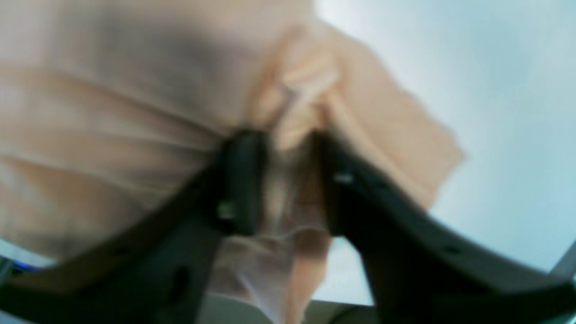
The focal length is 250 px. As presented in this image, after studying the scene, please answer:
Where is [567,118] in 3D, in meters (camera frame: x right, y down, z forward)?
(0.157, -0.025, 0.136)

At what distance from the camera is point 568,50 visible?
0.379 feet

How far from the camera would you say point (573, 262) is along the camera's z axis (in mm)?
213

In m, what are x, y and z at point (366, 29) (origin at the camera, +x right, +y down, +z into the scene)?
(0.034, -0.057, 0.106)

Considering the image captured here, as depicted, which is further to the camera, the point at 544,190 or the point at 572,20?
the point at 544,190

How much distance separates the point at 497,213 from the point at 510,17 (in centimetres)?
12.7

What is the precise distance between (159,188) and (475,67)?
165 mm

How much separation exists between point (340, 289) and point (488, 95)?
6.17 inches

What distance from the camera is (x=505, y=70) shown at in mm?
118

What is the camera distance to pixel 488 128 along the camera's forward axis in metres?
0.134

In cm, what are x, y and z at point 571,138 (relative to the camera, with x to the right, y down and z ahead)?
(16.8, -1.4, 14.3)

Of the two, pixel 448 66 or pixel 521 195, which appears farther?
pixel 521 195

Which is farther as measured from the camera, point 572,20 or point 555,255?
point 555,255

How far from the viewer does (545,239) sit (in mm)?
191

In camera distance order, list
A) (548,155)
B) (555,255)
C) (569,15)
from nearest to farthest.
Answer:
(569,15), (548,155), (555,255)

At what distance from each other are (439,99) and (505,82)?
0.034 m

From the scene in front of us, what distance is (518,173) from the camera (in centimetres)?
15.3

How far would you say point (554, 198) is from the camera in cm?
16.8

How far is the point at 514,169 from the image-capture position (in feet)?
0.497

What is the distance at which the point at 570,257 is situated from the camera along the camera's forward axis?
0.209 m

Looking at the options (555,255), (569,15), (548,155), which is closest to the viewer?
(569,15)
